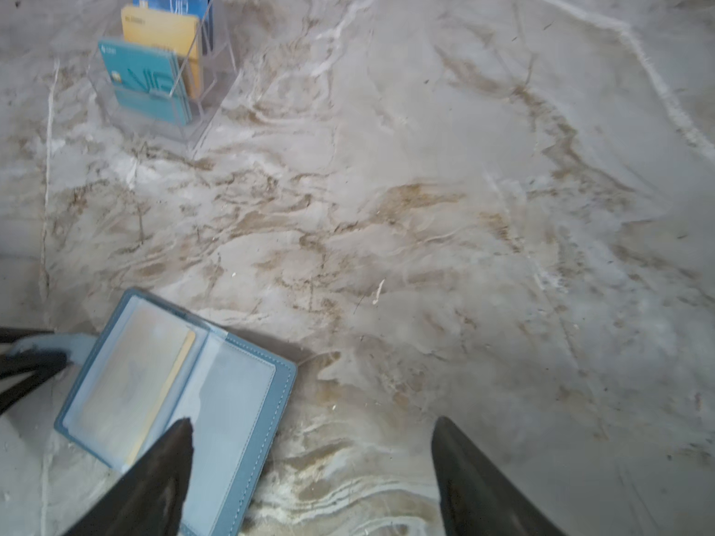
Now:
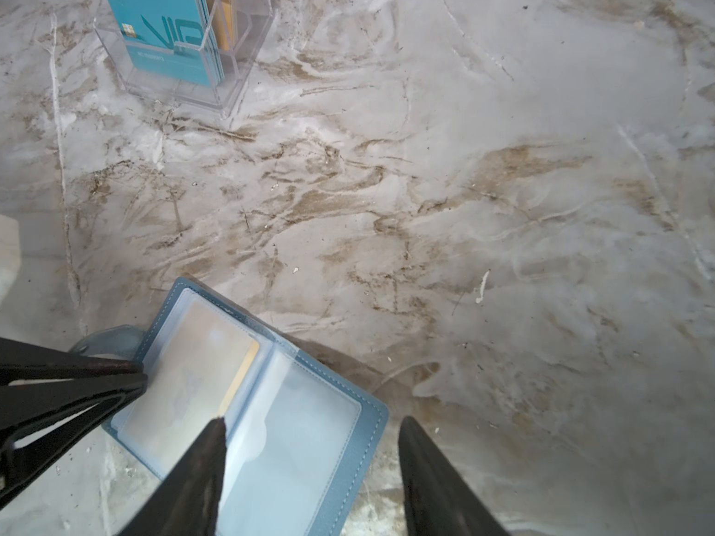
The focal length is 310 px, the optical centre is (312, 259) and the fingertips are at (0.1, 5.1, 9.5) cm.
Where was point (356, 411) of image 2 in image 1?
[272, 372]
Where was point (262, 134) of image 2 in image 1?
[218, 164]
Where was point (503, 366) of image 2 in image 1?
[389, 355]
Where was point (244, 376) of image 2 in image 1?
[182, 362]
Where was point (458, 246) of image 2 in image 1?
[362, 259]
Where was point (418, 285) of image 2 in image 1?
[329, 289]
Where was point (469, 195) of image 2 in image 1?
[374, 219]
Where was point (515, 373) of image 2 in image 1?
[398, 361]
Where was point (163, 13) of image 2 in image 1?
[144, 66]
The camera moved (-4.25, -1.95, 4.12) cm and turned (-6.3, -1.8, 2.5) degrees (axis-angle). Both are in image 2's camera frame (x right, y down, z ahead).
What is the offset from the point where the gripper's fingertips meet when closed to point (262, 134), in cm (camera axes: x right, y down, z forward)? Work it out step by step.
Match in image 1: (218, 164)
Lens distortion: small
With the camera's turn undone = (218, 164) rotated by (6.3, 1.8, -2.5) degrees = (220, 131)
Shift in x = 220 - 262 = -42 px
Pixels from centre = 220 - 312 = -92 px
Depth = (focal length * move right - pixels from centre * move ahead) / shift = (310 * (-4.25) - (-92) * 4.12) / (-42) = (-1317.5 - (-379.04)) / (-42) = -938.46 / (-42) = 22.3 cm
Right of the camera: about -3.6 cm
Down from the camera: about -8.4 cm
Offset = (right, down, depth) - fingertips = (-3.6, -8.4, 22.3) - (0.1, 5.1, 9.5) = (-3.7, -13.5, 12.8) cm
Is that point where the fingertips would close? no
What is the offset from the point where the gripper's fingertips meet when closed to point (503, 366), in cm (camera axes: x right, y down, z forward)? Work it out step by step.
Match in image 1: (389, 355)
Lens distortion: small
With the camera's turn undone = (389, 355) rotated by (6.3, 1.8, -2.5) degrees = (401, 316)
Shift in x = 401 - 503 = -102 px
Pixels from centre = 401 - 312 = 89 px
Depth = (focal length * move right - pixels from centre * move ahead) / shift = (310 * (-4.25) - 89 * 4.12) / (-102) = (-1317.5 - 366.68) / (-102) = -1684.18 / (-102) = 16.5 cm
Right of the camera: about 10.1 cm
Down from the camera: about 5.4 cm
Offset = (right, down, depth) - fingertips = (10.1, 5.4, 16.5) - (0.1, 5.1, 9.5) = (10.0, 0.3, 7.0) cm
Is that point where the fingertips would close? no
